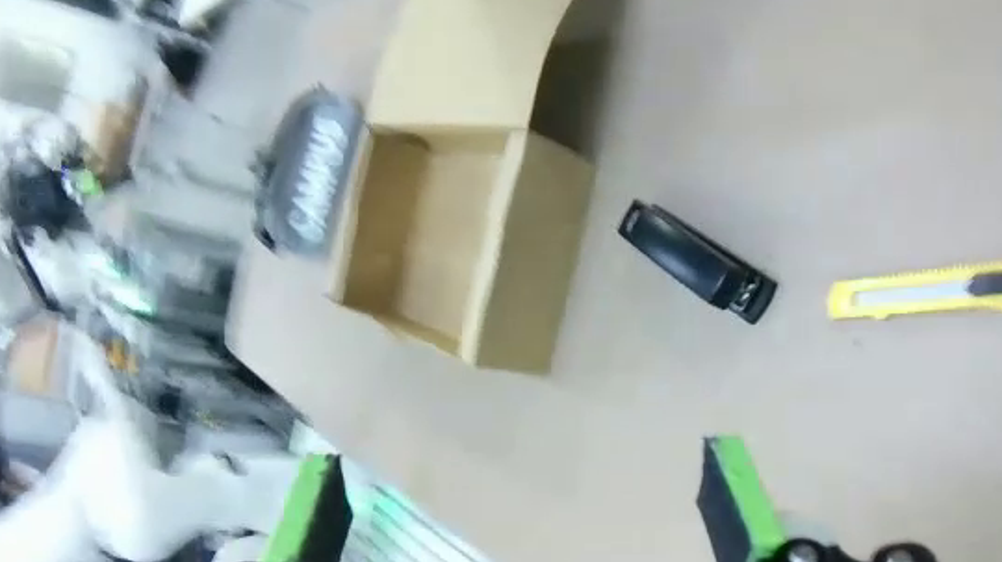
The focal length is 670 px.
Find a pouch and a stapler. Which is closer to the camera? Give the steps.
Pouch: at (310, 171), depth ≈ 85.5 cm
Stapler: at (694, 262), depth ≈ 40.9 cm
Compare the depths: 40.9 < 85.5
Closer to the camera: stapler
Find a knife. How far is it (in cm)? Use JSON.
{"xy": [937, 293], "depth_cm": 32.7}
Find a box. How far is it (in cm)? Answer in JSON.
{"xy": [455, 227], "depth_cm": 67.2}
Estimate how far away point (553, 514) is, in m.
0.52
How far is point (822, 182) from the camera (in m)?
0.40
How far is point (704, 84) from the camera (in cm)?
48.0
